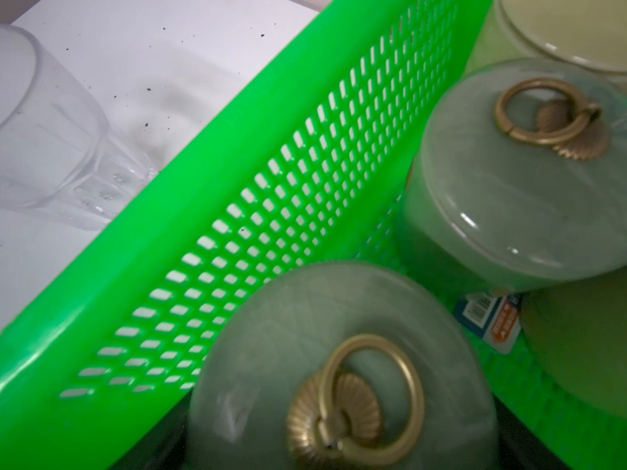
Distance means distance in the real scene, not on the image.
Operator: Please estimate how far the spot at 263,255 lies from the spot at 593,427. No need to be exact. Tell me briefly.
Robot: Somewhere around 18 cm.
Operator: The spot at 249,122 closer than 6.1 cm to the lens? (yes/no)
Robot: No
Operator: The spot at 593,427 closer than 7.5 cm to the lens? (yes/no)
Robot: No
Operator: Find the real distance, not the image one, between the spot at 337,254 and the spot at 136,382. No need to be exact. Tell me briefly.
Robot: roughly 11 cm
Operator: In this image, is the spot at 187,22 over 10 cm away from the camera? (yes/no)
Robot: Yes
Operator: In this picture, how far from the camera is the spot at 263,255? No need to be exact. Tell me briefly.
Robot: 13 cm from the camera.
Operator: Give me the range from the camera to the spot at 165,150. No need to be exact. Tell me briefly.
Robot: Approximately 22 cm.
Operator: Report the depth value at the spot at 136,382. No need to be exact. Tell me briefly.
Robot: Roughly 11 cm.
